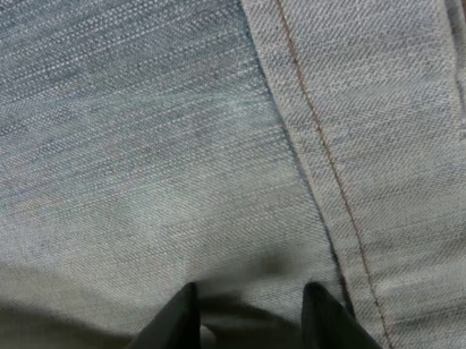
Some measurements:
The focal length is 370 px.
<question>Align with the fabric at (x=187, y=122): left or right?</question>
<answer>Left</answer>
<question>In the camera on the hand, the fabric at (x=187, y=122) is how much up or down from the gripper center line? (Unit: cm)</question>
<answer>4.7 cm up</answer>
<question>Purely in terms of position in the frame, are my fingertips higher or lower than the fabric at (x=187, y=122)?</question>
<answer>Lower</answer>
